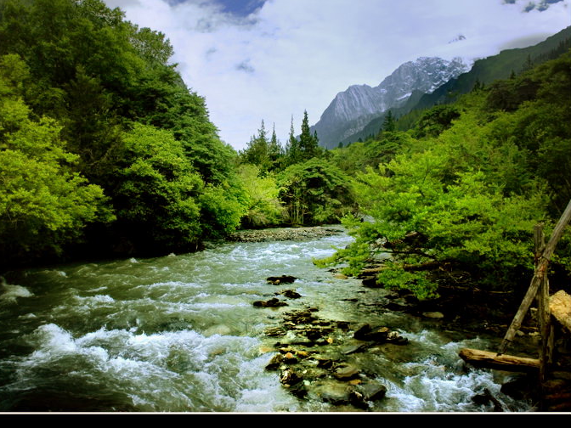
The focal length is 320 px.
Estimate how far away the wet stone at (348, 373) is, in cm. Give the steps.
Edges: (333, 376), (359, 370)
True size ≈ 30.9 cm
Apparent size = √((359 − 333)² + (376 − 370)²) = 27 px
Distance from the camera = focal length × true size / apparent size = 320 × 30.9 / 27 = 366.2 cm
